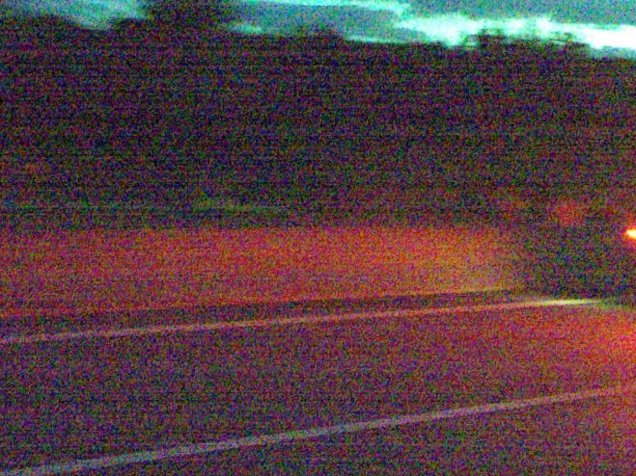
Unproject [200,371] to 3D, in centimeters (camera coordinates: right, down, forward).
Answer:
(-89, 96, 715)

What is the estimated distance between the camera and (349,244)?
11879 millimetres

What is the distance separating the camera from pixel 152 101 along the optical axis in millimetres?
43959

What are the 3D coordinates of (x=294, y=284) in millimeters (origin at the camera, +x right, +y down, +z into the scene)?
(-287, 530, 11280)

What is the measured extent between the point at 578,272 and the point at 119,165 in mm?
35649

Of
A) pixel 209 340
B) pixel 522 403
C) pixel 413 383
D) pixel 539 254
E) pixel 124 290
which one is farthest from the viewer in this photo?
pixel 124 290

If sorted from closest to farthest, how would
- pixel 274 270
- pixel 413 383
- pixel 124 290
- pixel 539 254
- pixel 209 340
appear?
pixel 413 383, pixel 209 340, pixel 539 254, pixel 124 290, pixel 274 270

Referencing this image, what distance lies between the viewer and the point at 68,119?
4487 centimetres

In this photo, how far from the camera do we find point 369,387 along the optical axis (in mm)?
6783

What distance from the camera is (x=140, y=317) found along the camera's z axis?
9479mm

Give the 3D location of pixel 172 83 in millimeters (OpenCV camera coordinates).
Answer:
(-6935, -7003, 44219)

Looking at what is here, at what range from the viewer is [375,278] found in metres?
12.0

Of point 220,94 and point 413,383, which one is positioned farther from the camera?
point 220,94

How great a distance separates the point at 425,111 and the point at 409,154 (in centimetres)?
583

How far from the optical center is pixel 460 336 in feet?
30.1

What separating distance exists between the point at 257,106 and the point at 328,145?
13.9 ft

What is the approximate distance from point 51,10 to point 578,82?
3211cm

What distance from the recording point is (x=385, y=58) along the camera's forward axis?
53.9 m

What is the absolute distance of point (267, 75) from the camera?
51126mm

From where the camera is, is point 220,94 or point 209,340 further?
point 220,94

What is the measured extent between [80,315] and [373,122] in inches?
1652

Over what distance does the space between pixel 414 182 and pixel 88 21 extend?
19741 mm

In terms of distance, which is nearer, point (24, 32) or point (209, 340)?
point (209, 340)
